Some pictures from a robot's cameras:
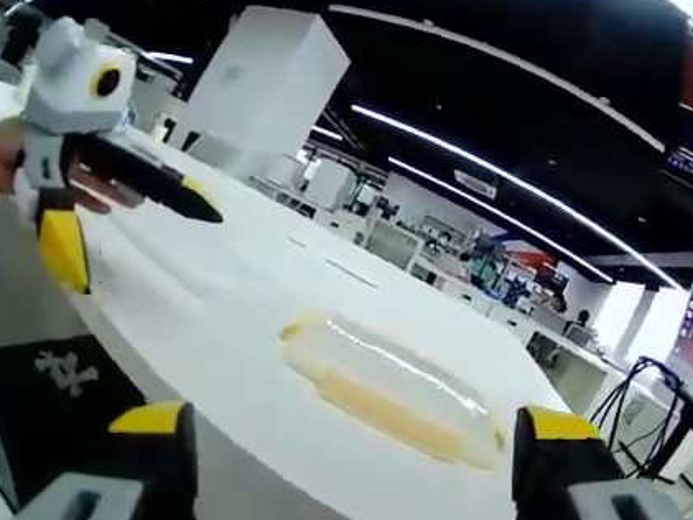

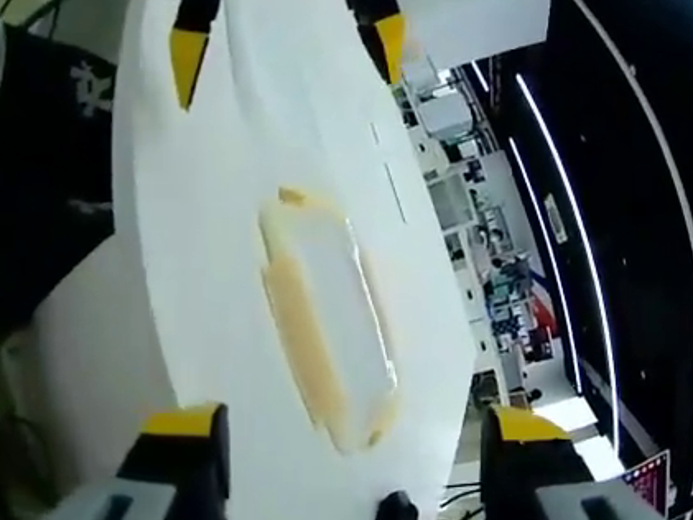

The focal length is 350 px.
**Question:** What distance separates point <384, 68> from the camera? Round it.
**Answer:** 0.2 m.

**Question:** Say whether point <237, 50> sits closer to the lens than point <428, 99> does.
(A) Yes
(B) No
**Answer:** (A)

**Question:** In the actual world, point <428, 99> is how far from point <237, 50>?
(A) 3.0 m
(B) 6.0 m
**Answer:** (A)

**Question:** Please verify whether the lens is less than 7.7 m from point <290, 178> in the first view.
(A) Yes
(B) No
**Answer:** (A)

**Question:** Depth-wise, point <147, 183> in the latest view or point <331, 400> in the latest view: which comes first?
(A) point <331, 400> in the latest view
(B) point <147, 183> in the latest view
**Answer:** (B)

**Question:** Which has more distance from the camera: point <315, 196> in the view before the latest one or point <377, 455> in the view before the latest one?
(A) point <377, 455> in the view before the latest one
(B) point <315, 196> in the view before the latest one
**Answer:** (B)

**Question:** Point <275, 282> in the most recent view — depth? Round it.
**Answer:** 0.2 m.

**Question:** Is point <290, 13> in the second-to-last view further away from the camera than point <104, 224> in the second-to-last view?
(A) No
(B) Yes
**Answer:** (B)

